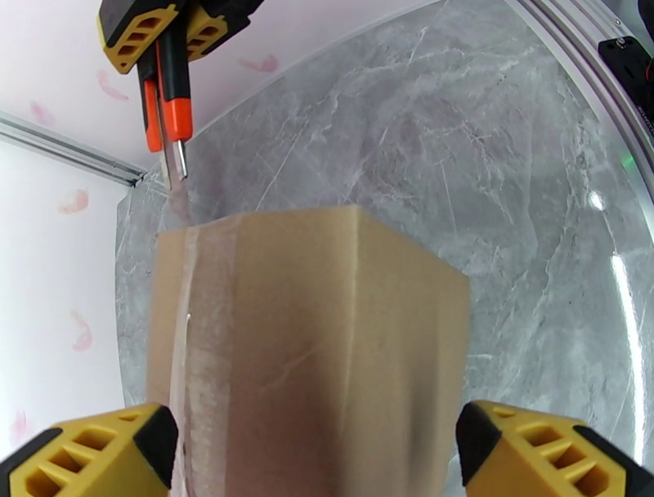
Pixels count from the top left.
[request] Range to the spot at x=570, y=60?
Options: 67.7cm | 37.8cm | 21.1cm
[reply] 21.1cm
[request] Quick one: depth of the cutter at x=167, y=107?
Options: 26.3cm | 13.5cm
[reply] 13.5cm
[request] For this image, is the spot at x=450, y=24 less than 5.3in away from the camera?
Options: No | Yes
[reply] No
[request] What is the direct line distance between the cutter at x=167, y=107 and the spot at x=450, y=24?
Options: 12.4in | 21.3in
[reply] 12.4in
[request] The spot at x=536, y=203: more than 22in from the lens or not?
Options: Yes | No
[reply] No
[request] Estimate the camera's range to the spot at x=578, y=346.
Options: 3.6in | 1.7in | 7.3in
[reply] 7.3in
